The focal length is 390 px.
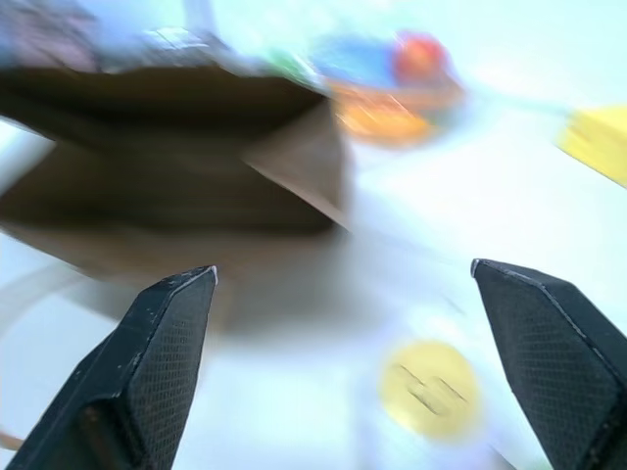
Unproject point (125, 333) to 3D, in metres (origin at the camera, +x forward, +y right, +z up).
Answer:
(0.066, -0.031, -0.017)

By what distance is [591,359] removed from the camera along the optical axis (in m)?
0.06

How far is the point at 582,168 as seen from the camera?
407mm

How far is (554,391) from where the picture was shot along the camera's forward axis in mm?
70

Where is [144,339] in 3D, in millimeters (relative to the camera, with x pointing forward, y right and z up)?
(64, -27, -18)

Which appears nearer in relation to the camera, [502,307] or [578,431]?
[578,431]

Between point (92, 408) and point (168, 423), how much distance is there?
1.9 centimetres

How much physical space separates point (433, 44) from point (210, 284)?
18.72 inches

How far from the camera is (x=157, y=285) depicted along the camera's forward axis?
8.0cm

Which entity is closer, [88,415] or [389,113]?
[88,415]

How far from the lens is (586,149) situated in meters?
0.40

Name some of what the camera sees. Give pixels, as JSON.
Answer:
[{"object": "egg plush", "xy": [428, 389]}]

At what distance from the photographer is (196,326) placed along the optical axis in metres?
0.09

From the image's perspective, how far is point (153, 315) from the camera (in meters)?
0.07

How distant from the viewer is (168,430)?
0.234ft

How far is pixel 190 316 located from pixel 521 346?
2.80 inches

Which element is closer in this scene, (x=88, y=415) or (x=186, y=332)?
(x=88, y=415)
